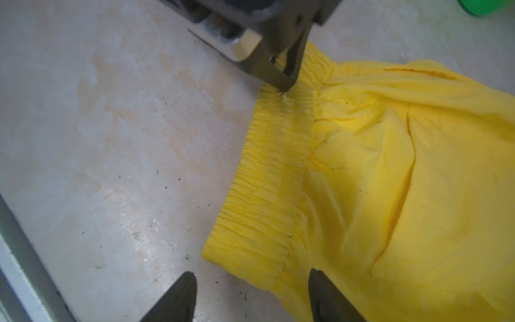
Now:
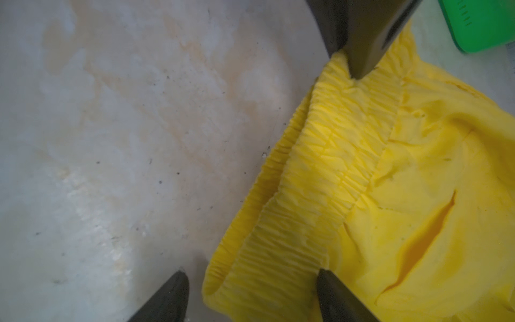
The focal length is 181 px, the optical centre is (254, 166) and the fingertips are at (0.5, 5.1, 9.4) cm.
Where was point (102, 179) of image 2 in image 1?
[123, 189]
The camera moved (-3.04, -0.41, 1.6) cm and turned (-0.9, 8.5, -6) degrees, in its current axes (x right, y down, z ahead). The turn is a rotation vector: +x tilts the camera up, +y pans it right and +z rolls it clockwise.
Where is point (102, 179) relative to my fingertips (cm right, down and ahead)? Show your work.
Match in image 1: (123, 189)
Lens distortion: small
Without the rotation = (123, 189) rotated by (0.9, -8.5, 6) degrees = (75, 172)
Parallax in x = 75 - 102 = -27 px
Pixels from centre = 75 - 254 = -179 px
Depth = (focal length * move right - pixels from centre * move ahead) / parallax = (181 * (-3.04) - (-179) * 1.6) / (-27) = (-550.24 - (-286.4)) / (-27) = -263.84 / (-27) = 9.8 cm
Right of the camera = (x - centre x) * depth / focal length = (102 - 254) * 9.8 / 181 = -8.2 cm
Down from the camera = (y - centre y) * depth / focal length = (179 - 166) * 9.8 / 181 = 0.7 cm
Offset = (right, down, depth) - fingertips = (-8.2, 0.7, 9.8) - (0.5, 5.1, 9.4) = (-8.7, -4.4, 0.4) cm
Between the fingers? no
